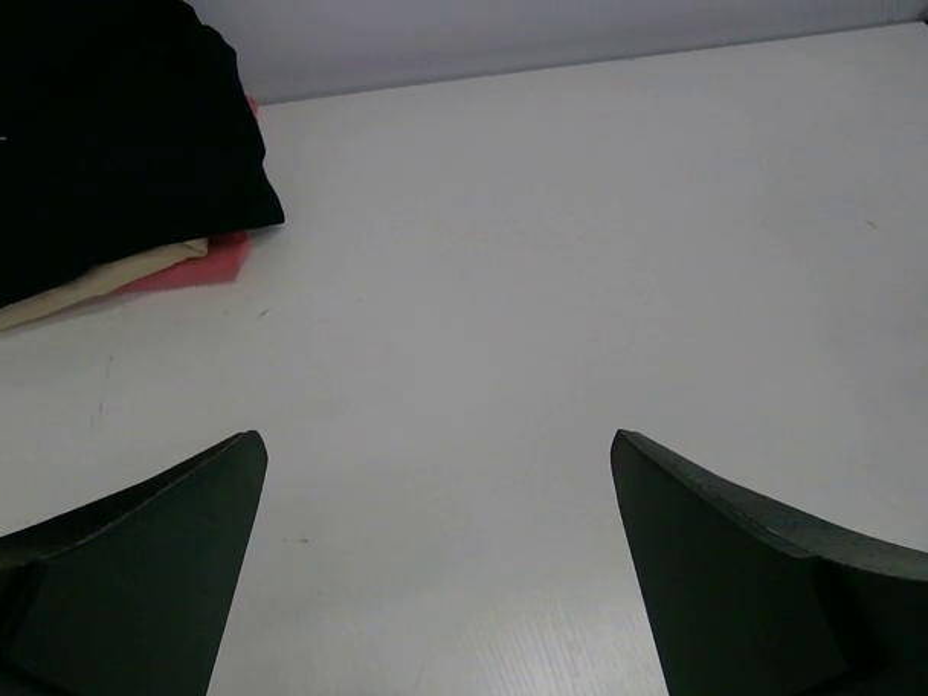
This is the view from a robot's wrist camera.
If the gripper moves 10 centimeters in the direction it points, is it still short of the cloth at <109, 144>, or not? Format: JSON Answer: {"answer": true}
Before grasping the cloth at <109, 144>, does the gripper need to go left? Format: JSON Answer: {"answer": true}
